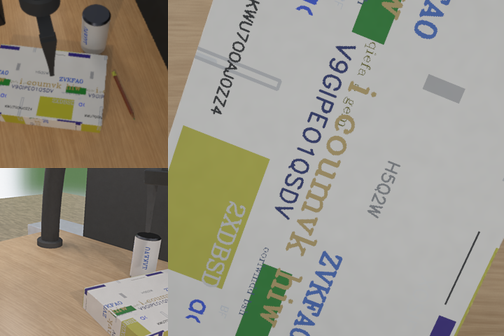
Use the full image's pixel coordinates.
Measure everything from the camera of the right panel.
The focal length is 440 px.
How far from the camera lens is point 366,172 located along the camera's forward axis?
223 mm

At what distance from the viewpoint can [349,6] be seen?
0.210 meters

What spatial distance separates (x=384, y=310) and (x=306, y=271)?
0.152 ft

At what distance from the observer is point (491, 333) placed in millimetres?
286

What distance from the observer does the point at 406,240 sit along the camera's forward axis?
22.8cm

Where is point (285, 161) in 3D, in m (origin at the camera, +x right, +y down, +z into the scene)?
(-0.026, -0.003, 0.223)

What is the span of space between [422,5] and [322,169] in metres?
0.093

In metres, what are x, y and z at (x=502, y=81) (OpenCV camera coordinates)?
(0.081, -0.042, 0.213)

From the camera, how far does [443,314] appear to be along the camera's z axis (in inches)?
9.22

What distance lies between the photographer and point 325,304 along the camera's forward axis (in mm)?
236

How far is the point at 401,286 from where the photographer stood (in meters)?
0.232

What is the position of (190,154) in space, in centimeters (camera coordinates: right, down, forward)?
(-7.4, -0.7, 22.5)

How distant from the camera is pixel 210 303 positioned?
0.238m

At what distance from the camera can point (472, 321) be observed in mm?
285

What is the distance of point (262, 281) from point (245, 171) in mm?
60
